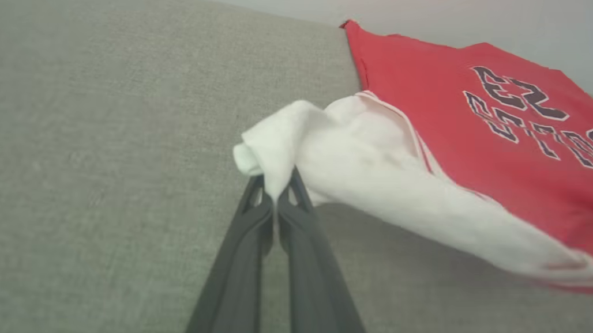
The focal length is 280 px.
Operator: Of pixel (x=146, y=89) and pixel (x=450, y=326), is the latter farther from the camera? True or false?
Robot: False.
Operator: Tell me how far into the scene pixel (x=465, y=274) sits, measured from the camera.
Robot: 154 mm.
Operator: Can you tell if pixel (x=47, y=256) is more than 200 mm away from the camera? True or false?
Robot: False.
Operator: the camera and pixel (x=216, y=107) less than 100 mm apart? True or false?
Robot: False.
